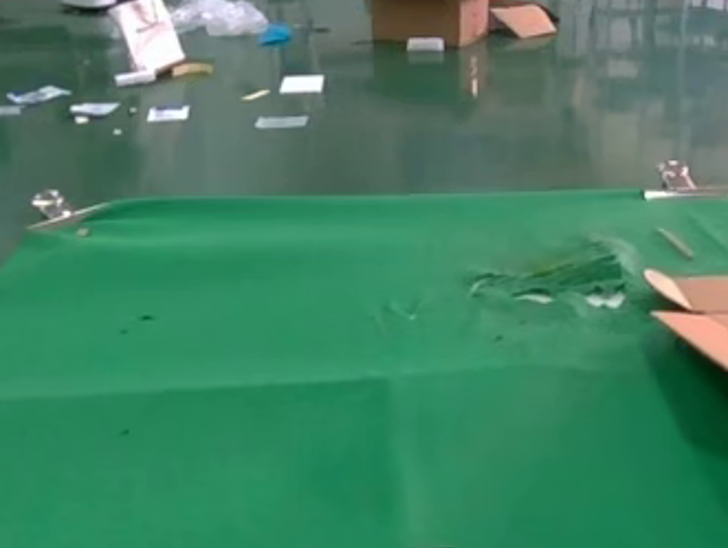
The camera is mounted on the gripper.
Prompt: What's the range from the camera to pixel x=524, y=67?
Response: 360.5 cm

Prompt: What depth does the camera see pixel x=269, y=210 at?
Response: 81.8 cm

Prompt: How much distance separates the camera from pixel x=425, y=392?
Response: 53.6 cm

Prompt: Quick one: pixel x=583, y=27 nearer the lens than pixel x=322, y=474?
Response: No

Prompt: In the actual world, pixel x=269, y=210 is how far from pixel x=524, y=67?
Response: 300.3 cm

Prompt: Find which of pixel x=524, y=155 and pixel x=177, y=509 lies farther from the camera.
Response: Pixel x=524, y=155

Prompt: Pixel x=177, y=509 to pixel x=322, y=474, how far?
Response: 7.8 cm

